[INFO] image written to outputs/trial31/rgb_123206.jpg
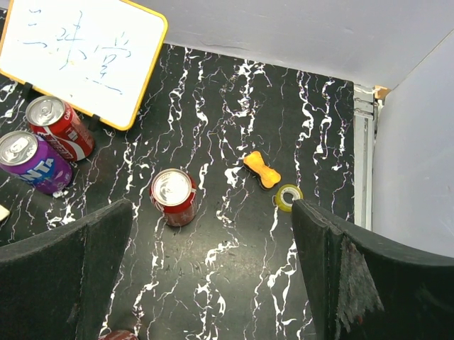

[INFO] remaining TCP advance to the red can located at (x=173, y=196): 13 cm
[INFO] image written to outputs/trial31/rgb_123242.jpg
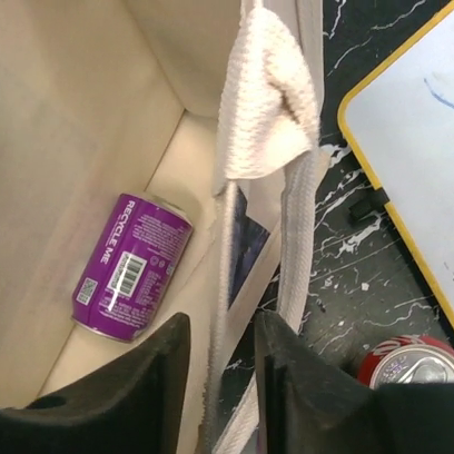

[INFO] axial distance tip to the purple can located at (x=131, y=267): 13 cm
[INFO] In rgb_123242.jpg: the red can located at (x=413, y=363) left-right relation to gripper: right
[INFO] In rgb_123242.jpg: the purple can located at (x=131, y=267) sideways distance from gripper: 8 cm to the left
